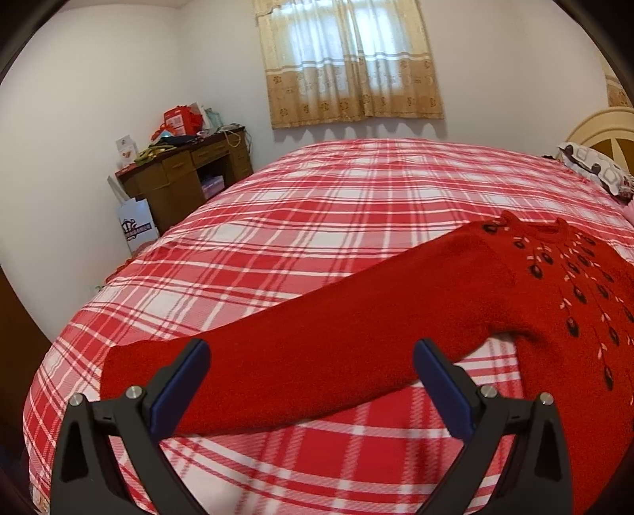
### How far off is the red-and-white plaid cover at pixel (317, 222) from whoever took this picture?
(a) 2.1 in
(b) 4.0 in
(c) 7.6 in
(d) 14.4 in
(d) 14.4 in

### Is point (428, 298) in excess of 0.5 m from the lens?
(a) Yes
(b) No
(b) No

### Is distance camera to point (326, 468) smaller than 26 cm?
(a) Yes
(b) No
(a) Yes

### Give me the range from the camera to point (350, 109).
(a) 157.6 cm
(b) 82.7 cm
(a) 157.6 cm

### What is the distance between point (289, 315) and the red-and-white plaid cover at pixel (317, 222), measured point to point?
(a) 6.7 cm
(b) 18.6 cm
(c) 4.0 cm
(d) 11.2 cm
(b) 18.6 cm

